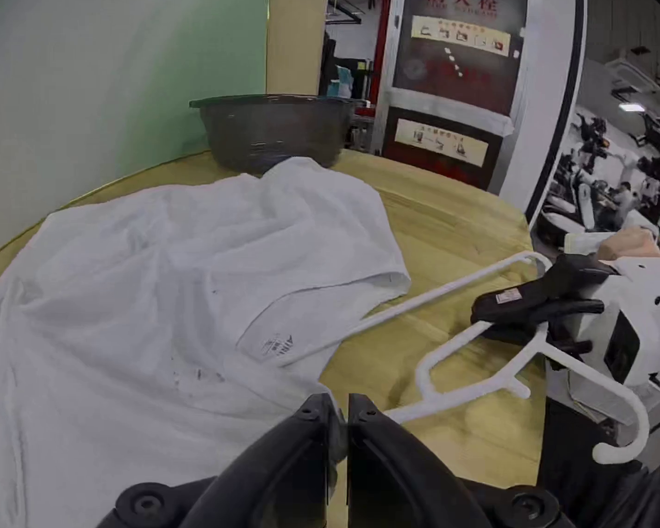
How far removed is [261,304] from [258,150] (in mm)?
361

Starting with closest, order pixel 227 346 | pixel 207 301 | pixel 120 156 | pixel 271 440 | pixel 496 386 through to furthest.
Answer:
1. pixel 271 440
2. pixel 496 386
3. pixel 227 346
4. pixel 207 301
5. pixel 120 156

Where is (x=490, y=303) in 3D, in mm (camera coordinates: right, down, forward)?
(117, 27, 167)

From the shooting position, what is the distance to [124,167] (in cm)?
46.7

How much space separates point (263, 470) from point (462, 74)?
137.2 cm

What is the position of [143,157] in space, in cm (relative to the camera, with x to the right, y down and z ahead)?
(-44.6, -26.2, 50.1)

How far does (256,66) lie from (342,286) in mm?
800

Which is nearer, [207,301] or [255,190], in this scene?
[207,301]

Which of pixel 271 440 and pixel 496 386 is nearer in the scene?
pixel 271 440

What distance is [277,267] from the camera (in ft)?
0.76

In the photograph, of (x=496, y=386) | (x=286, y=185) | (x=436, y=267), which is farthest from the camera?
(x=286, y=185)

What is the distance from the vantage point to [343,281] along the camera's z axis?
224 millimetres

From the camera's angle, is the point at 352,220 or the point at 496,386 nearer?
the point at 496,386

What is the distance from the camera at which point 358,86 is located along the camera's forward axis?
177.2cm

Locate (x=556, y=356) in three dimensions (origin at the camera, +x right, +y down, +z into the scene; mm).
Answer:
(156, 61, 129)

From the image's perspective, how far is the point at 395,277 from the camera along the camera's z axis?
9.18 inches

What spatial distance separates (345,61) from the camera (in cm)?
291.7

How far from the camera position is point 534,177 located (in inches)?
42.22

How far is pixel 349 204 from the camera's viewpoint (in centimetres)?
31.2

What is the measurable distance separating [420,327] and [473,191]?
1.616 ft

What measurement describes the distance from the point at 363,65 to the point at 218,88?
11.243 feet

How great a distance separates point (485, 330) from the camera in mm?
176

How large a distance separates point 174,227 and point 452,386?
31.3 centimetres
